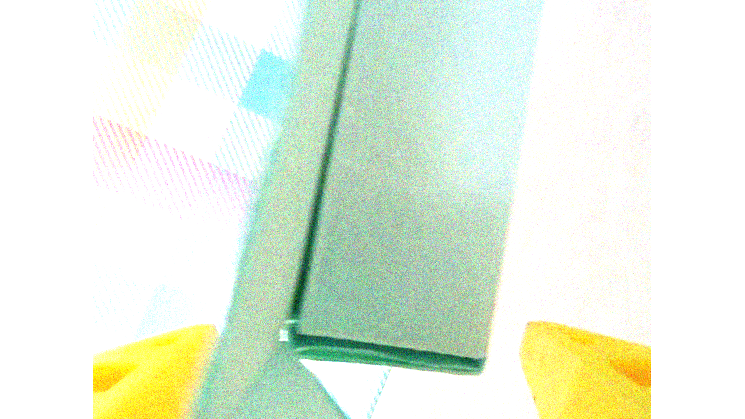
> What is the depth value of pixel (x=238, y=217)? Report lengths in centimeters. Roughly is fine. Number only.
48
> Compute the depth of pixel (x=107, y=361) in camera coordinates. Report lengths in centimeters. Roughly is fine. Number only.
7
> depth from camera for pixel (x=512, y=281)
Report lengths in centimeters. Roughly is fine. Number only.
31
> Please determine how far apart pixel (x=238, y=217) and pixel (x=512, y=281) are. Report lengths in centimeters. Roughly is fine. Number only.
36
